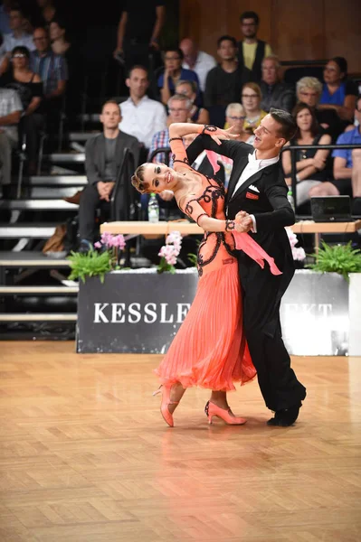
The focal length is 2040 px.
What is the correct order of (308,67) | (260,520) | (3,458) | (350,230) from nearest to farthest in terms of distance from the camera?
(260,520) < (3,458) < (350,230) < (308,67)

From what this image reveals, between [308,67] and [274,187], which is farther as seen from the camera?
[308,67]

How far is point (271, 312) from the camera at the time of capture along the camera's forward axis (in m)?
10.0

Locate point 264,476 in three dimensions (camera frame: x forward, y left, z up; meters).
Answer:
(8.36, -0.35, -0.84)

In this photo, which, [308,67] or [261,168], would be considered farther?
[308,67]

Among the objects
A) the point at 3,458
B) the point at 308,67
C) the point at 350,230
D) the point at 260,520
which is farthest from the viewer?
the point at 308,67

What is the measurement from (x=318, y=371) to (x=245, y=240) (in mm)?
3717

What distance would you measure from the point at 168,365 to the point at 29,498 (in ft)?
7.92

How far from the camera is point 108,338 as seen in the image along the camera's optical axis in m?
15.2

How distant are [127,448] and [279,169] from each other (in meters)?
1.61

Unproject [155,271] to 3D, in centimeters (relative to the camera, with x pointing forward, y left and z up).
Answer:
(1514, 19, 0)

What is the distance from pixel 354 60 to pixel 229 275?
13076mm

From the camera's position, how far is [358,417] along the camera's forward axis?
418 inches

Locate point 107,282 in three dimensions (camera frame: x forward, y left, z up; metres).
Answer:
(15.12, 0.54, -0.08)

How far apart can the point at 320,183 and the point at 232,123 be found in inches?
35.1

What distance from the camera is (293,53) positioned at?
23.0 metres

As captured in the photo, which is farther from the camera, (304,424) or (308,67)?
(308,67)

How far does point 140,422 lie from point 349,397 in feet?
5.41

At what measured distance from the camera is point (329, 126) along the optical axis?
1839 centimetres

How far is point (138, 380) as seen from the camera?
12.9m

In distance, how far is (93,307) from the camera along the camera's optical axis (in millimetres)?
15164

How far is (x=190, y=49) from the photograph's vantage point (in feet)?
68.6

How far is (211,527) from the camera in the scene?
23.1ft
